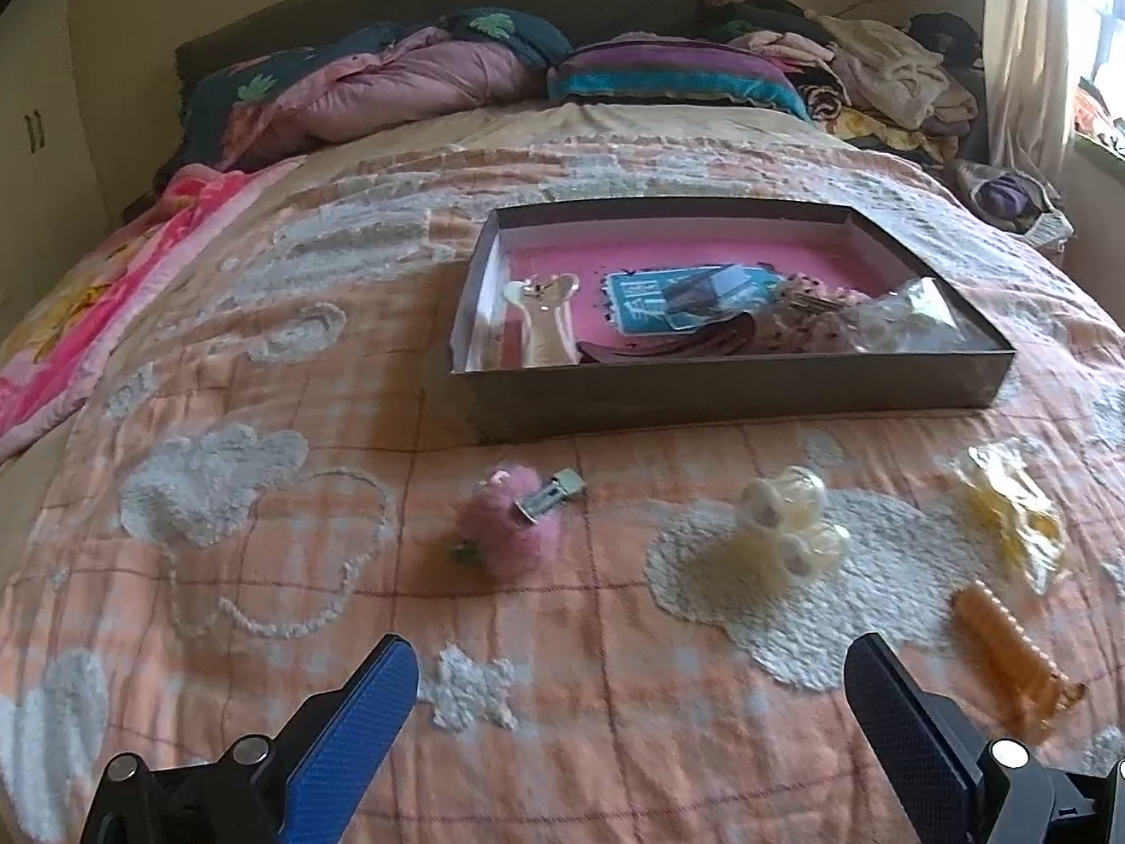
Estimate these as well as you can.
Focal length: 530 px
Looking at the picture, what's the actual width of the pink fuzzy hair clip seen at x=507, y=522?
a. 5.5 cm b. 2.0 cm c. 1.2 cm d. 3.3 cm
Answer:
d. 3.3 cm
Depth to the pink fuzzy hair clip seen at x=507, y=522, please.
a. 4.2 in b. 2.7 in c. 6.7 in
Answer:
c. 6.7 in
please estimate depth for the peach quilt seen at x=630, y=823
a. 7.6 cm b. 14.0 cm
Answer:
b. 14.0 cm
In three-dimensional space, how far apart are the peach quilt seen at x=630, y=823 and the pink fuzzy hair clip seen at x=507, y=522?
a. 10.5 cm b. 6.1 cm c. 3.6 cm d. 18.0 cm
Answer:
a. 10.5 cm
